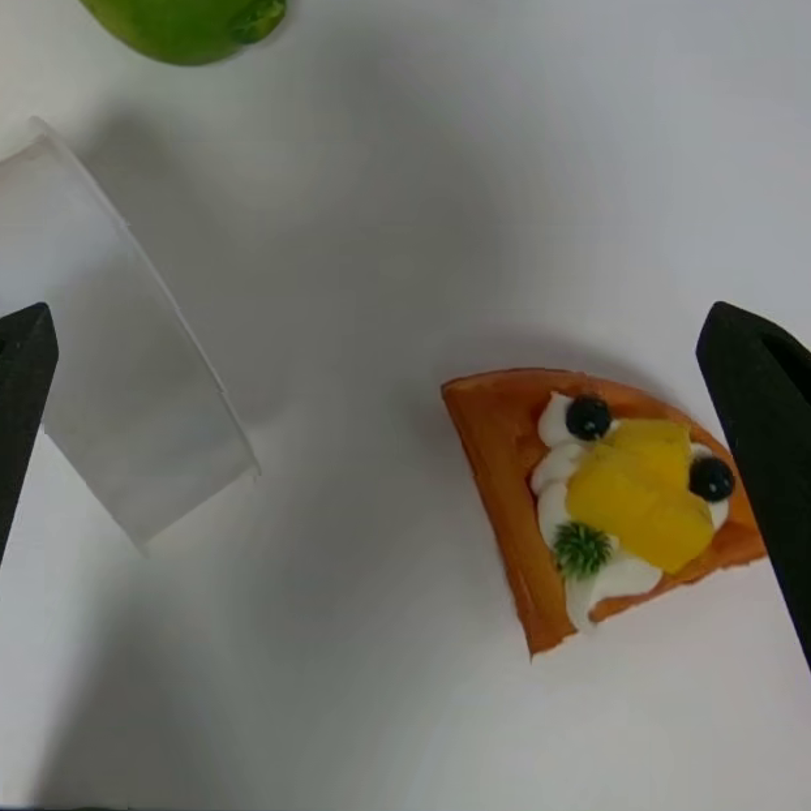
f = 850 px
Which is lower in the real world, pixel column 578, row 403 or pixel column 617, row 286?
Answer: It's pixel column 617, row 286.
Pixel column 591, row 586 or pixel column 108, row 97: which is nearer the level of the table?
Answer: It's pixel column 108, row 97.
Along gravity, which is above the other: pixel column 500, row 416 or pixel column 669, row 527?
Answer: It's pixel column 669, row 527.
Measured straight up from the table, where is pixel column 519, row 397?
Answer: Its height is 3.4 cm.
